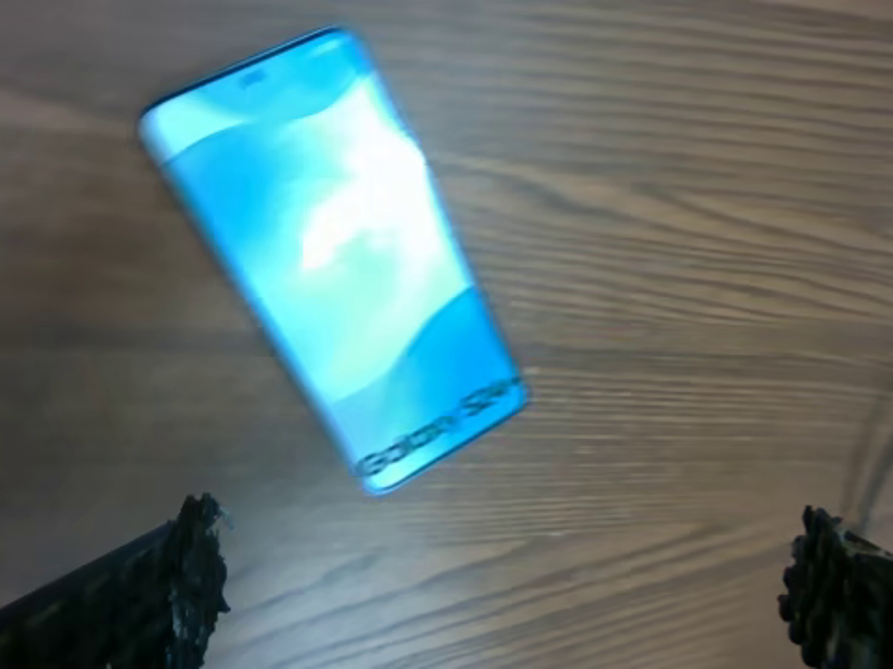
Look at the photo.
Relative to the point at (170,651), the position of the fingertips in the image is higher.
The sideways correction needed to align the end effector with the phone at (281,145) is 8 centimeters to the left.
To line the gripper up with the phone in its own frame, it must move 4 centimeters up.
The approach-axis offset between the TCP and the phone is 14 centimeters.
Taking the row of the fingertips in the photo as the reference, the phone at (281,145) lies above it.
